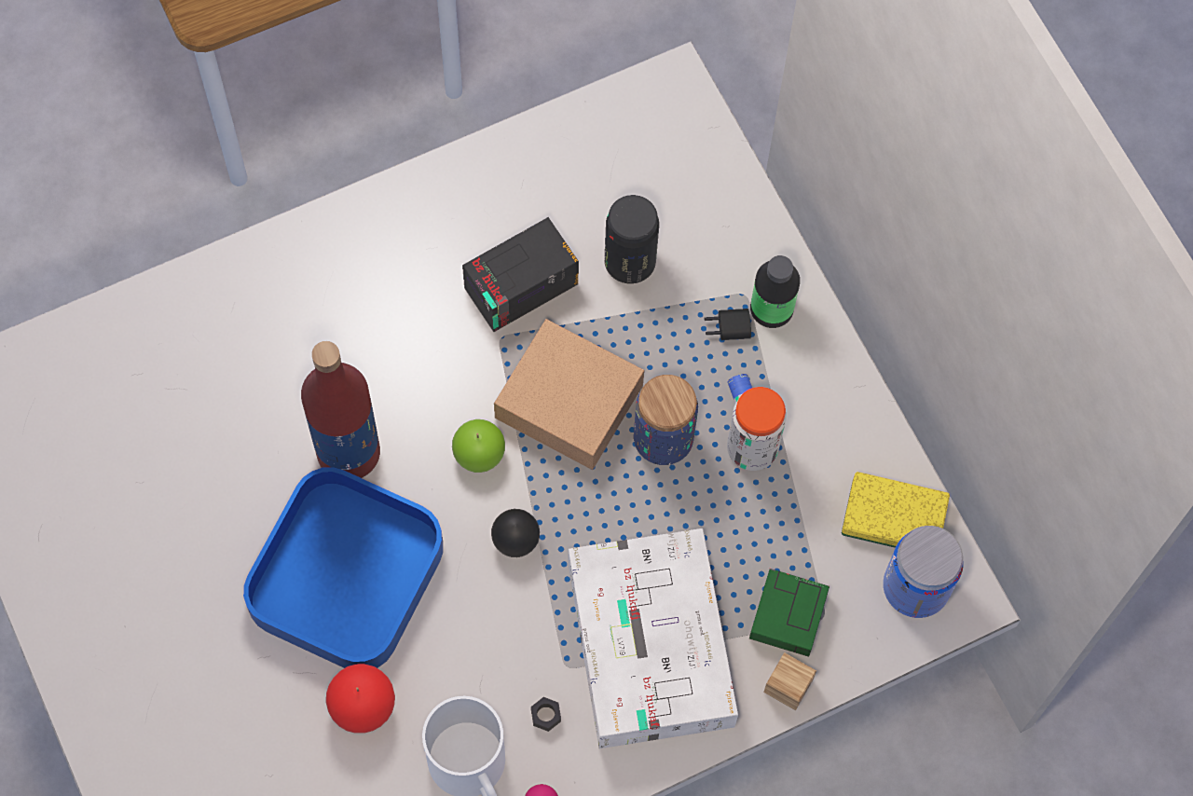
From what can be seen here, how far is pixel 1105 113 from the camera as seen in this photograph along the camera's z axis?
3.94 m

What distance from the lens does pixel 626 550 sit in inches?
107.98

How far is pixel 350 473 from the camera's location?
2.81m

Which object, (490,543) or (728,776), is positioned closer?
(490,543)

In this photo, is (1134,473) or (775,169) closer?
(1134,473)

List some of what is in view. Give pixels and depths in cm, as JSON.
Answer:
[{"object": "bottle", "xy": [774, 293], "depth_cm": 282.8}]

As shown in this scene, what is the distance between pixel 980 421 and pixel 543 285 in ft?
2.12

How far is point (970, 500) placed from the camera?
331.1 cm

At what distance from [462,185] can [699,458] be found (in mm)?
461

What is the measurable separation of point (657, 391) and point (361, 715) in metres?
0.50

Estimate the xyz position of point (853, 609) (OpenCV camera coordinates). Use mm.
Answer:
(298, 245, 2783)

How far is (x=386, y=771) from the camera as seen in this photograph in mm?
2705

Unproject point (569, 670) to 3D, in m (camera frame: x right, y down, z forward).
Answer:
(-0.031, 0.313, 2.751)

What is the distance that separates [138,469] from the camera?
283.3 cm

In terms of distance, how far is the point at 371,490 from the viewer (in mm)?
2793

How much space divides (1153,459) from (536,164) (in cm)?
85.2

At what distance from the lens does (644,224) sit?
2.82 meters
